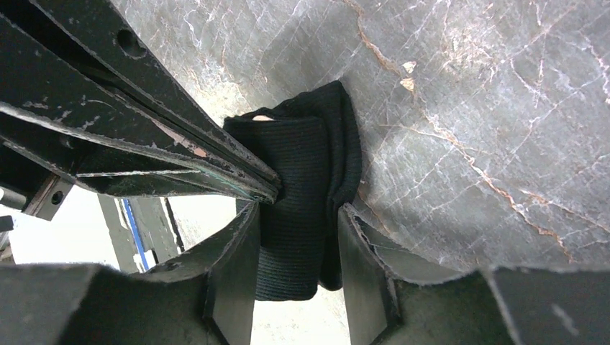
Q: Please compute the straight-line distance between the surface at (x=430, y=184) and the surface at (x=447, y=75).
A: approx. 5 cm
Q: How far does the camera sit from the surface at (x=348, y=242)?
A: approx. 11 cm
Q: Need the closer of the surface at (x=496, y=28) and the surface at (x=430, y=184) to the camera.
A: the surface at (x=496, y=28)
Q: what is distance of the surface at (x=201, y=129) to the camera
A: approx. 11 cm
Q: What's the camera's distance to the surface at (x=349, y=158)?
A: approx. 15 cm
